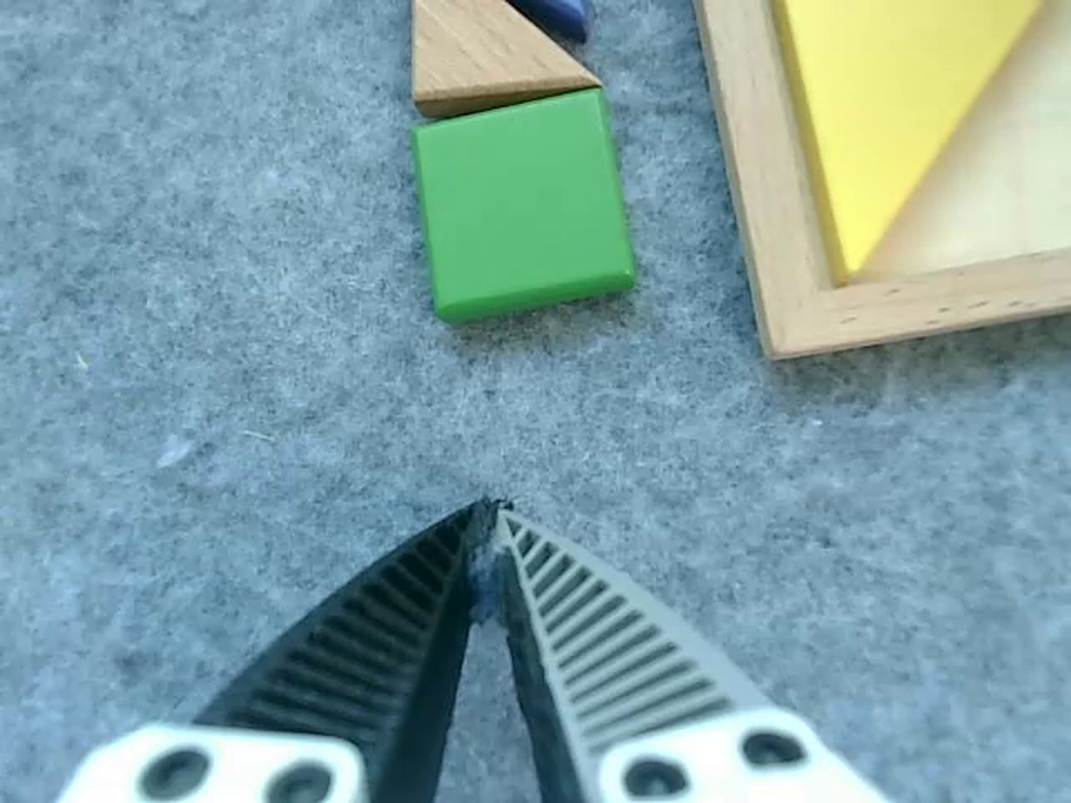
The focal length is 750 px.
Quick check: width of the green square near (522, 204), in cm? Roughly is fine. Answer: Approx. 3 cm.
Need depth of the yellow triangle near (887, 74) from the camera. Use cm. Roughly is fine. Answer: Approx. 12 cm.
Determine the distance from the yellow triangle near (887, 74) to the green square near (522, 204). Use cm. Roughly is fine. Answer: Approx. 6 cm.
What's the distance to the green square near (522, 204) from the camera position, in cm? Roughly is fine. Answer: Approx. 13 cm.
